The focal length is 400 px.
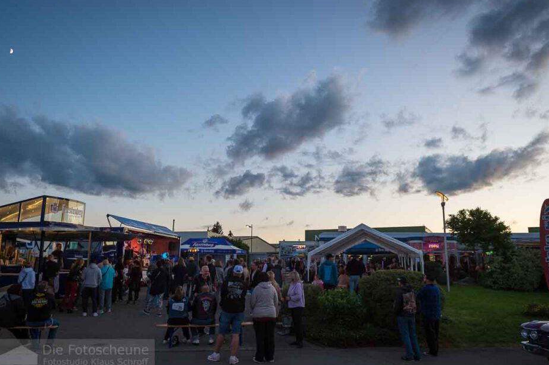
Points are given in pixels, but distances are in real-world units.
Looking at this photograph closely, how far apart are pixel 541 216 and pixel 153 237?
662 inches

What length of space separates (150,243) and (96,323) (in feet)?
46.3

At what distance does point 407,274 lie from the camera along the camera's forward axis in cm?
969

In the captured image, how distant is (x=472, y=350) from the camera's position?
8959mm

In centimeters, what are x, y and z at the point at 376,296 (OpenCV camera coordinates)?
(242, 270, 941)

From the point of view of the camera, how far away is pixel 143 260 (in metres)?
21.6

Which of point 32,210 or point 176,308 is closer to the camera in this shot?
point 176,308

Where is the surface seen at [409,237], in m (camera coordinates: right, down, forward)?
(10.69, 4.38, 31.45)

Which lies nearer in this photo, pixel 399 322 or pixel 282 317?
pixel 399 322

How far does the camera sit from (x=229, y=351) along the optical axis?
824 cm

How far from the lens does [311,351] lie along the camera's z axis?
27.9ft

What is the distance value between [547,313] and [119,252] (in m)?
16.3

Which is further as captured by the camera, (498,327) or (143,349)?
(498,327)

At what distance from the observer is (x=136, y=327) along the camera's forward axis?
419 inches

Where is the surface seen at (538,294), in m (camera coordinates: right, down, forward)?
(13.60, 5.79, 20.46)

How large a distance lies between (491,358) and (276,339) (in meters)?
4.71

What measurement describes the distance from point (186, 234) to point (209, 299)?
44.1 metres

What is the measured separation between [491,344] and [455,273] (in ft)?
70.2

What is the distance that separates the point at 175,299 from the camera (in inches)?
349

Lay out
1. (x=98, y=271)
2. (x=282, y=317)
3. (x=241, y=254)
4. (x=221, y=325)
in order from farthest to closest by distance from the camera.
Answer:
(x=241, y=254) > (x=98, y=271) > (x=282, y=317) > (x=221, y=325)

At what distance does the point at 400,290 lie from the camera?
8143 millimetres

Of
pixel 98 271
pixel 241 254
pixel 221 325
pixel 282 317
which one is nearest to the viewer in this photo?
pixel 221 325

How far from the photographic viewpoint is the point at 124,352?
799cm
